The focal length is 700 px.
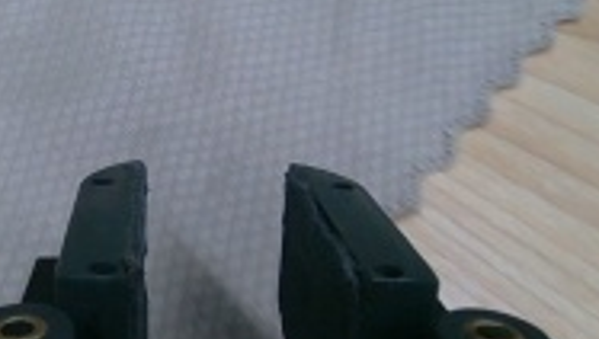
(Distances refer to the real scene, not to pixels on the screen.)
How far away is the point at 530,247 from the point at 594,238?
0.013 metres

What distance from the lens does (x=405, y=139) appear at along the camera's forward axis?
0.146 meters

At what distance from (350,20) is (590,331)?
7.8cm

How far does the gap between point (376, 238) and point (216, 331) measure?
46 millimetres

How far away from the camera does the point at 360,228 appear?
8.4 centimetres

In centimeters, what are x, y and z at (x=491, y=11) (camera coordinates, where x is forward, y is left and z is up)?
(17.1, -4.2, 3.6)

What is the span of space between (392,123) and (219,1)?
4.6cm

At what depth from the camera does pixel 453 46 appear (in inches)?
6.40

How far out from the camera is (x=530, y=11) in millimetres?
173

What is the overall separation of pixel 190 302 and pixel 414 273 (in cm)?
5.3

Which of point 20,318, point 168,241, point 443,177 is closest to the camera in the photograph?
point 20,318

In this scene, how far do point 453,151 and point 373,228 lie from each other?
0.221ft

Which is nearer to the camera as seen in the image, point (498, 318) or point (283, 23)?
point (498, 318)

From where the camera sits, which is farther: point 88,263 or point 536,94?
point 536,94

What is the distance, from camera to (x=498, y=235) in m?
0.139

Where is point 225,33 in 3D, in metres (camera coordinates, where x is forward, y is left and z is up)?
(0.151, 0.016, 0.029)

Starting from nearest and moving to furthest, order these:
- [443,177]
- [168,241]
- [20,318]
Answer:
1. [20,318]
2. [168,241]
3. [443,177]

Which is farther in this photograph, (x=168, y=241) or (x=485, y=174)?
(x=485, y=174)

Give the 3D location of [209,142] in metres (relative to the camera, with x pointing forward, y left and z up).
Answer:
(0.136, 0.018, 0.005)

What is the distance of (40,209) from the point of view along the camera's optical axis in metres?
0.121

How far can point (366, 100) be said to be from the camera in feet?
0.491

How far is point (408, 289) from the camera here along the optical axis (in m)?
0.074

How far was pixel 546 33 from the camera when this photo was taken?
171mm
